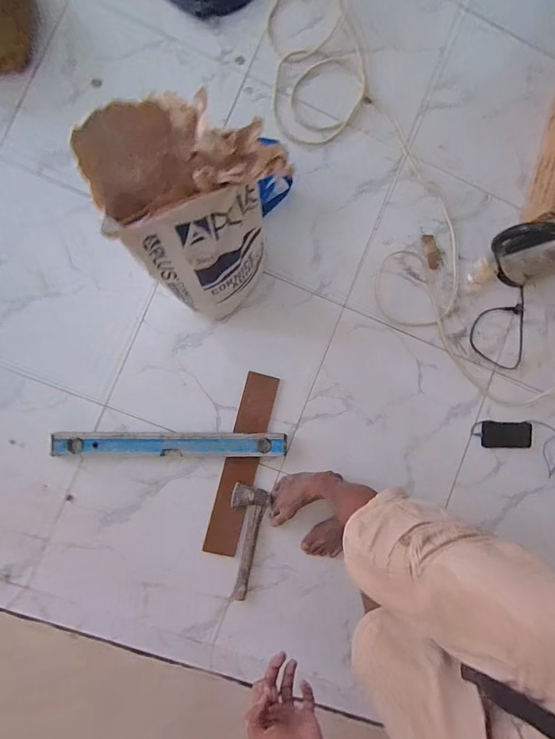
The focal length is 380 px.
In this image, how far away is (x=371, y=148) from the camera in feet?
3.580

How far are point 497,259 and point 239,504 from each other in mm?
1005

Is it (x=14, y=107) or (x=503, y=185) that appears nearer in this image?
(x=14, y=107)

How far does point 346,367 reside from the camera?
106.2 cm

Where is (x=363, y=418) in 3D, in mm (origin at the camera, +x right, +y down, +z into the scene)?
(240, 138, 1068)

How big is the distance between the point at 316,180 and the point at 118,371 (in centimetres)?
75.0

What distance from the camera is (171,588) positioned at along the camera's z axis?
0.991 m

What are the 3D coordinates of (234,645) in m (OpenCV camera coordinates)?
(-0.112, 0.720, 0.998)

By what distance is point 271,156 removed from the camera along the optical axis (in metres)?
0.529

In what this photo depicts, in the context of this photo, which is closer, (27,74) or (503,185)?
(27,74)

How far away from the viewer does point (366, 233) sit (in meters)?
1.080

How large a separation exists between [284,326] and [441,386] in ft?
1.610

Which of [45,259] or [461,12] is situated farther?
[461,12]

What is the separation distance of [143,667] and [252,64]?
1.548 m

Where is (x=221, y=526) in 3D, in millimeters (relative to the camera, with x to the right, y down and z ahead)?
(-149, 418, 1017)

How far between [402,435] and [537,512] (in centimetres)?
46.3

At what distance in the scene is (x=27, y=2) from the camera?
3.039 ft

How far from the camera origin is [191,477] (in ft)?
3.286

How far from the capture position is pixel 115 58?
1.001m

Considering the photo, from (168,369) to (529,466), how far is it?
1071mm

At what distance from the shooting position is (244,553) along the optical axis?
1011 mm
